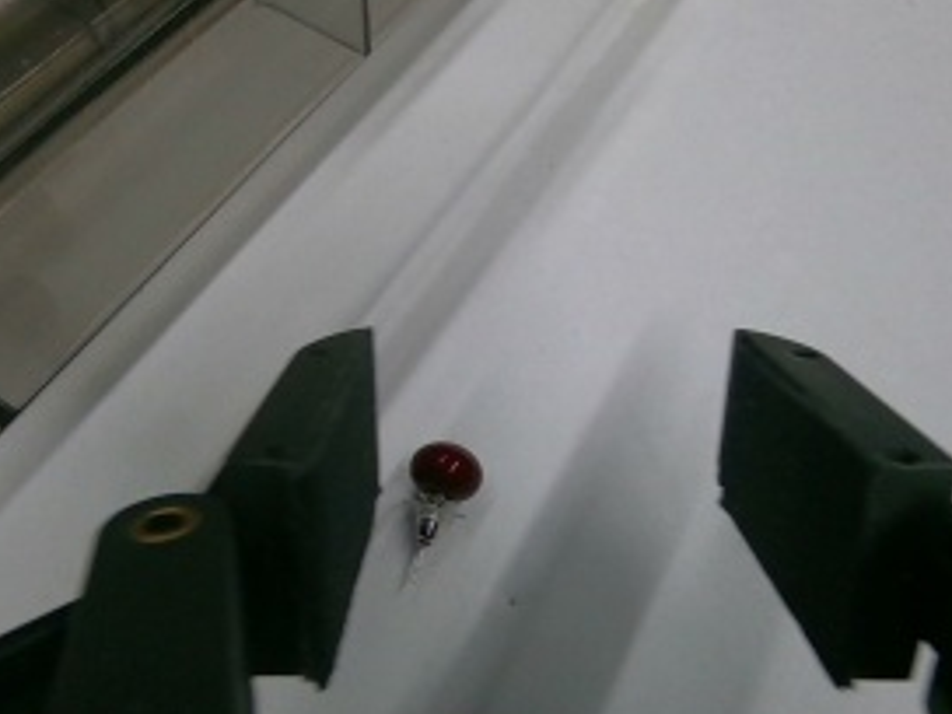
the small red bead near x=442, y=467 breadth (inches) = 0.4
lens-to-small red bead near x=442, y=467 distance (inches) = 4.8
